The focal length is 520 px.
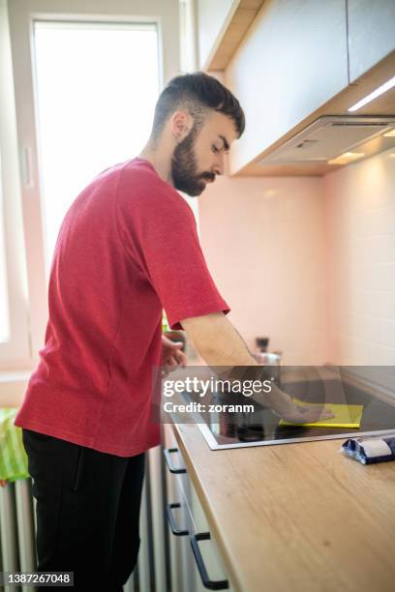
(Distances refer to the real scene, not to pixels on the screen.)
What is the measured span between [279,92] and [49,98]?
39.9 inches

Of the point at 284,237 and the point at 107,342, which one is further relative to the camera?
the point at 284,237

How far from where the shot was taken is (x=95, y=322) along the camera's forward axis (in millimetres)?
1033

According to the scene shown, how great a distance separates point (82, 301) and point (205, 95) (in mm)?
516

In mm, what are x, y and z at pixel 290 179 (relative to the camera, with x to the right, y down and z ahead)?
(322, -402, 1802)

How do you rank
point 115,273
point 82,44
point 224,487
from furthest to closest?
point 82,44 > point 115,273 > point 224,487

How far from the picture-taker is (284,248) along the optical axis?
5.96 feet

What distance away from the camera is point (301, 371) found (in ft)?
5.17

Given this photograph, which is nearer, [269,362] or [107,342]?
[107,342]

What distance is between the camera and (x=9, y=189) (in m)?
1.87

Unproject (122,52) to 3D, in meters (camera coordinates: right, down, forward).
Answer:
(-0.27, -0.88, 1.88)

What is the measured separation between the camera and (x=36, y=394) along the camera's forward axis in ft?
3.52

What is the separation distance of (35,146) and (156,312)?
102 cm

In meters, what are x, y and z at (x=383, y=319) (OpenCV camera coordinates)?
(0.51, 0.07, 1.44)

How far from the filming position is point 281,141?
4.05 ft

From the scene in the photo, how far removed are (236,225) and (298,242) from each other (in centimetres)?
23

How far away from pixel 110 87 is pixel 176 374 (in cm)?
108

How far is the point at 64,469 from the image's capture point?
1047mm

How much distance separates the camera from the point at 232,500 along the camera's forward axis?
80cm

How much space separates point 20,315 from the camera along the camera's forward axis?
1.90 m

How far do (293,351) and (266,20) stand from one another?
1.05 m

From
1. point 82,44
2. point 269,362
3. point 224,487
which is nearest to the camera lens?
point 224,487

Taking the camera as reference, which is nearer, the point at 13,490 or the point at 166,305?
the point at 166,305
